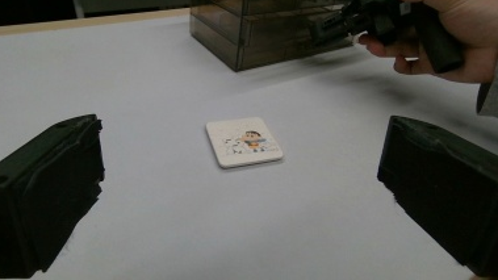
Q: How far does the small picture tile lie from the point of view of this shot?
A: 0.25 meters
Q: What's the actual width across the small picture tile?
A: 0.06 meters
